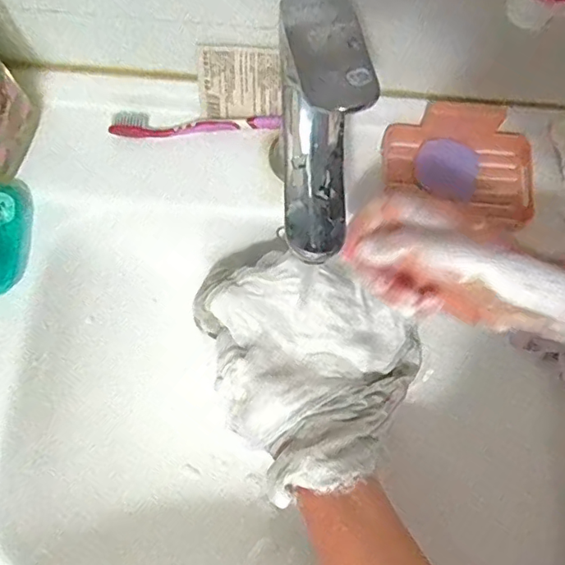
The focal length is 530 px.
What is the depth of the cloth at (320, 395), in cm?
43.0
